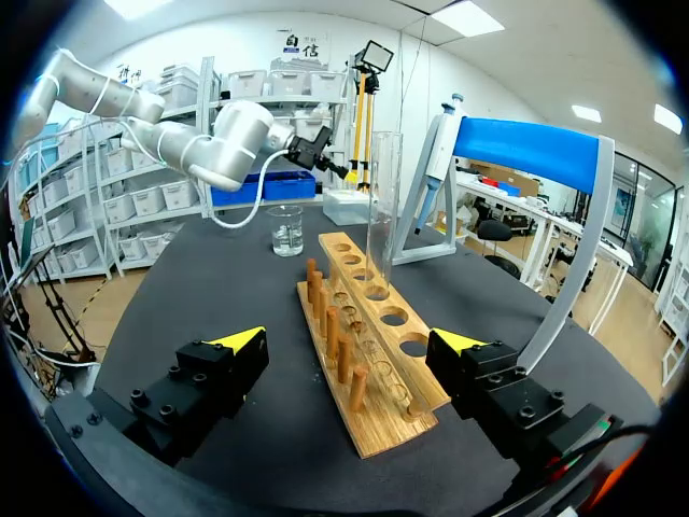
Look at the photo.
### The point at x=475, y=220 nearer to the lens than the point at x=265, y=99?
no

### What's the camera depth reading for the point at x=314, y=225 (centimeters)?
56.8

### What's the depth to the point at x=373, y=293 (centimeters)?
18.7

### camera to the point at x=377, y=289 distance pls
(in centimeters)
18.6

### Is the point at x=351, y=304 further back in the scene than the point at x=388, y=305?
yes

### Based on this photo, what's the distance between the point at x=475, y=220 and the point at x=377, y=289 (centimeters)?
309.2

